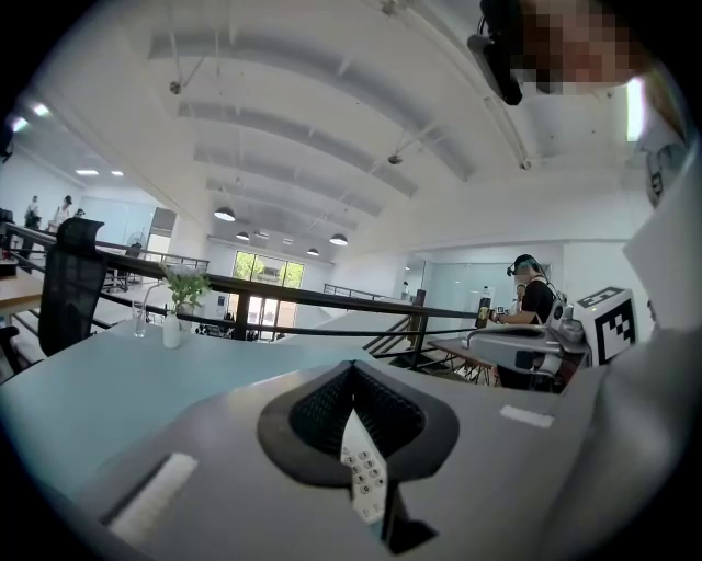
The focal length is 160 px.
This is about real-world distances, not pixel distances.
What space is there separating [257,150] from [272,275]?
416.7cm

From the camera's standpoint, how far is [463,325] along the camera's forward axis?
11.683ft

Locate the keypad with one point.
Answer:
(363, 470)

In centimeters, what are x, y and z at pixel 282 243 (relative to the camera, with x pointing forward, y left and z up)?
(621.2, 272.0, 140.2)

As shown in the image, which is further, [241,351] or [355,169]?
[355,169]

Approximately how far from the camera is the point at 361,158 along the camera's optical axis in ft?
10.519

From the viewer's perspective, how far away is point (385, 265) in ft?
15.180

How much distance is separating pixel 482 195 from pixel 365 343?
3504mm

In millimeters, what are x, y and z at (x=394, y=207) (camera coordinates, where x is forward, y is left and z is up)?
(4465, -1246, 2063)

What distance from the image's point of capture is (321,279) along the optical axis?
6752 millimetres

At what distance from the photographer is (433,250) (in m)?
3.375

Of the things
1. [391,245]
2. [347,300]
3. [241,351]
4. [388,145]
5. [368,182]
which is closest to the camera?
[241,351]

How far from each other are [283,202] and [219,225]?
8.756 ft

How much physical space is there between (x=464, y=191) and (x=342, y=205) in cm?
347.1

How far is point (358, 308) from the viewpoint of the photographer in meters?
1.057

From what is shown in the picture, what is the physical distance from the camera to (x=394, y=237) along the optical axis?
4.296 meters

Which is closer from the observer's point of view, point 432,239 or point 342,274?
point 432,239

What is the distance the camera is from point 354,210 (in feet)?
16.904
